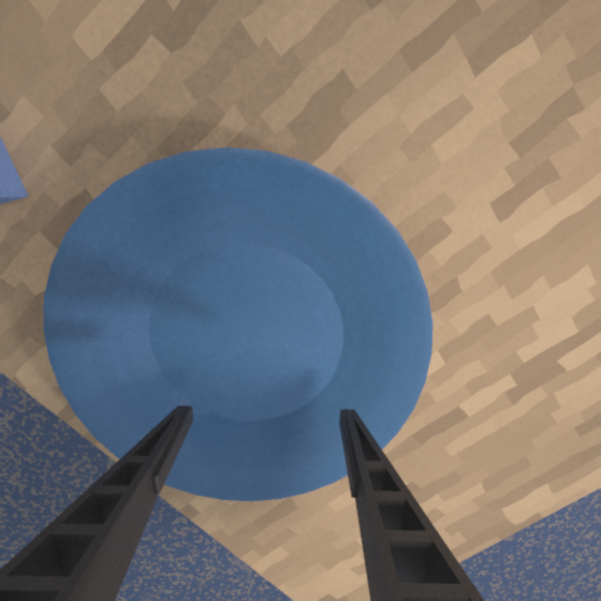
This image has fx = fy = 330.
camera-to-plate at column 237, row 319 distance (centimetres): 14.9
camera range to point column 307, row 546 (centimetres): 20.0
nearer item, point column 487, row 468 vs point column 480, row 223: point column 480, row 223
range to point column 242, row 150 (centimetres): 11.3
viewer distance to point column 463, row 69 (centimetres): 12.3
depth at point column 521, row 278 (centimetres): 14.9
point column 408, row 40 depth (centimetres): 12.0
